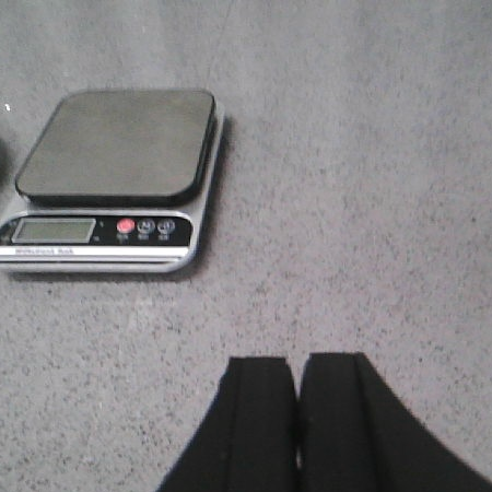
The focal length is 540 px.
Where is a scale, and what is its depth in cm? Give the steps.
Position in the image: (115, 179)
Edges: (16, 180), (211, 180)
Size in the image = 211 - 16 = 195 px
True size ≈ 14.2 cm
Distance = focal length · true size / size in the image = 540 · 14.2 / 195 = 39.3 cm
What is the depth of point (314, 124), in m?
0.497
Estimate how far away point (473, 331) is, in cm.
34.0
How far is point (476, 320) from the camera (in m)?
0.345
